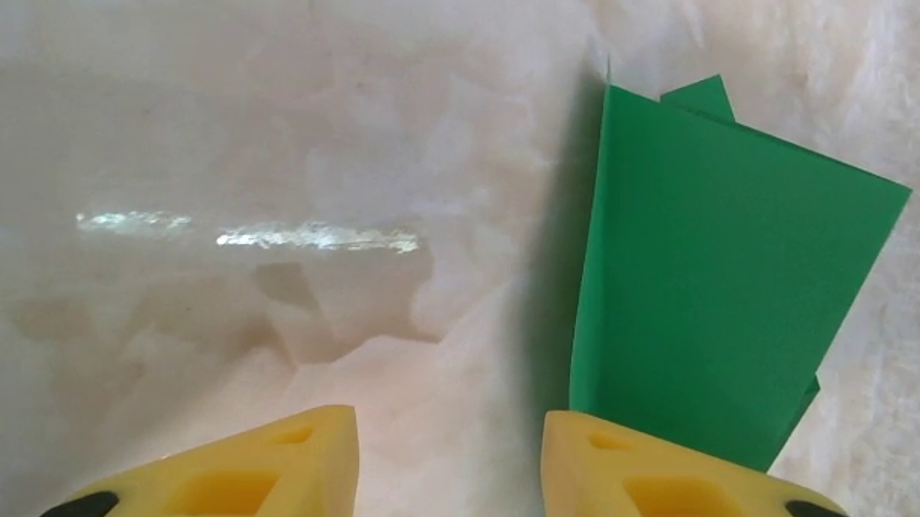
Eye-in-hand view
<question>In the gripper frame, what is the left/right and up/down move toward the thin bright green paper sheet near (x=735, y=240)? In centimetres, please.</question>
<answer>Right: 7.0 centimetres / up: 0.2 centimetres.</answer>
<question>if the hand moves 4 centimetres straight ahead, does it still fall short of the thin bright green paper sheet near (x=735, y=240)</question>
<answer>Yes.</answer>
